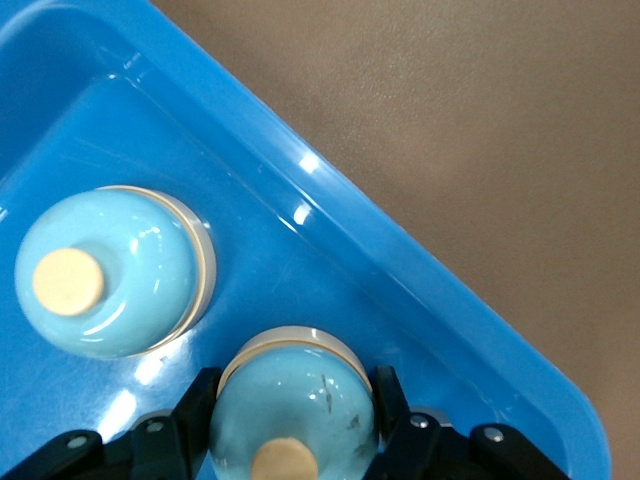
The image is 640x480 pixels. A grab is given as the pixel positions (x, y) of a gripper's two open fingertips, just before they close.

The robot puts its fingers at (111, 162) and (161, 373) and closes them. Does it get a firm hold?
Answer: Yes

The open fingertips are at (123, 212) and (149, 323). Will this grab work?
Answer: No

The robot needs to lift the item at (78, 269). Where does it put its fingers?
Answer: [[114, 159], [149, 377]]

